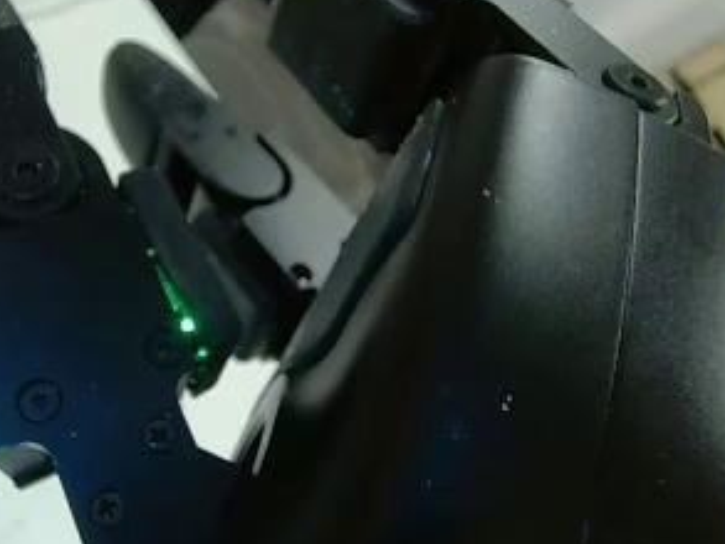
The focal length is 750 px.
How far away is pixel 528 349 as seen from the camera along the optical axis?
58 millimetres

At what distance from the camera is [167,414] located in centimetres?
7.0

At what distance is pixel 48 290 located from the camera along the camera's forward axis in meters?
0.071

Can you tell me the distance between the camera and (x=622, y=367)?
0.060 m

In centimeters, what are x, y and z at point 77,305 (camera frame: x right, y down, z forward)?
(-2.8, 0.3, 7.1)

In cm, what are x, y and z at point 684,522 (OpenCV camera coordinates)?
(2.2, 1.7, 5.6)

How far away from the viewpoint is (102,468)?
0.221ft

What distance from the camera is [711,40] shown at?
329.9cm

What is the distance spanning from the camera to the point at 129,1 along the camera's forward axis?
53.4cm

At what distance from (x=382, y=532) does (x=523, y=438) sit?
1.2cm

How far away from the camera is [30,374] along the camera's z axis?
6.8 centimetres

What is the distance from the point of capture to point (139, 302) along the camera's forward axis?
73 mm

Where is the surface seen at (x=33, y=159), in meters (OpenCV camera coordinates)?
(-0.035, -0.012, 0.075)
